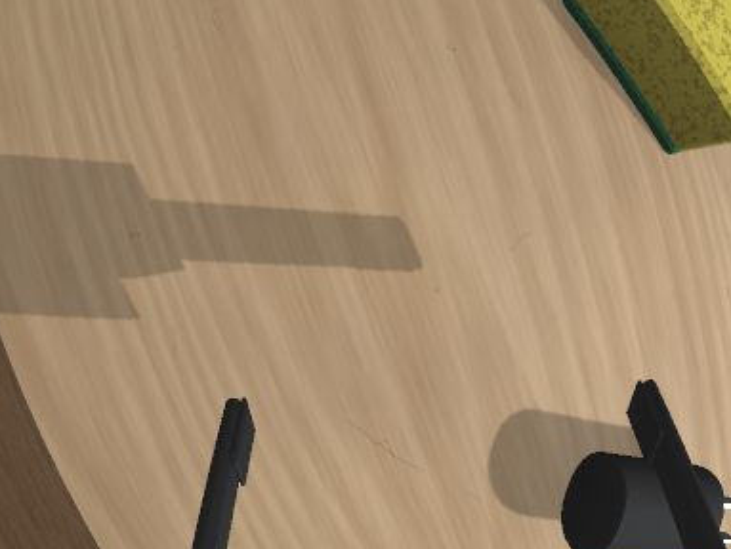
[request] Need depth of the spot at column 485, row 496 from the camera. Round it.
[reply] The camera is 6 inches from the spot at column 485, row 496.
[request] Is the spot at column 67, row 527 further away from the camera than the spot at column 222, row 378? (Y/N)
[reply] Y
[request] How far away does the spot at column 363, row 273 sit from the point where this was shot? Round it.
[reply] I'd say 6 inches.
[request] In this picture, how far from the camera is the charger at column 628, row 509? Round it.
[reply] Its depth is about 5 inches.
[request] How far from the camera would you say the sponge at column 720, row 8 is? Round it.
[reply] The depth is 5 inches.
